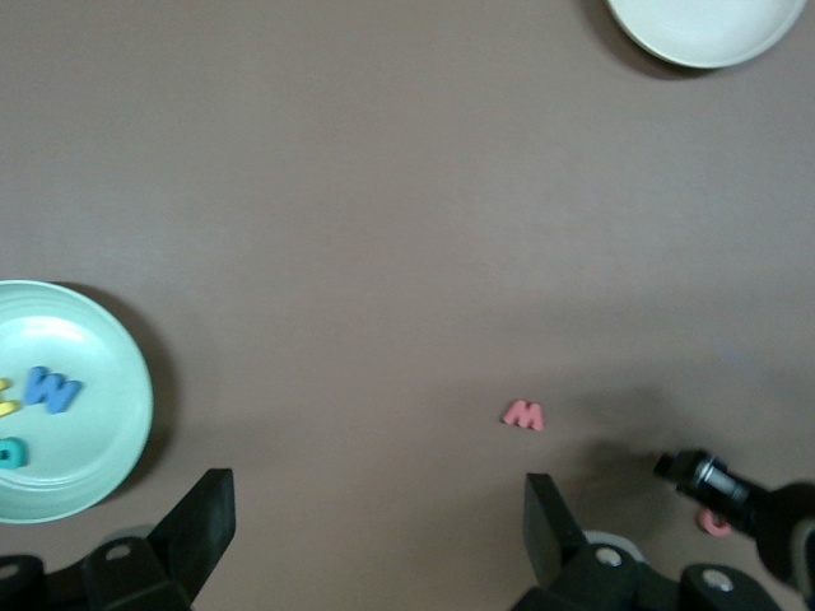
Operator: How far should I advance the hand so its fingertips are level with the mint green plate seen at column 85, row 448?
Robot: Around 9.8 inches to go.
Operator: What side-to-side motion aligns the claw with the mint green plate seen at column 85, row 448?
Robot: Roughly 10.6 inches to the left for the mint green plate seen at column 85, row 448.
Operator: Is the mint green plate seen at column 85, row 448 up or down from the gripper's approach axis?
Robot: In gripper coordinates, the vertical direction toward the mint green plate seen at column 85, row 448 is down.
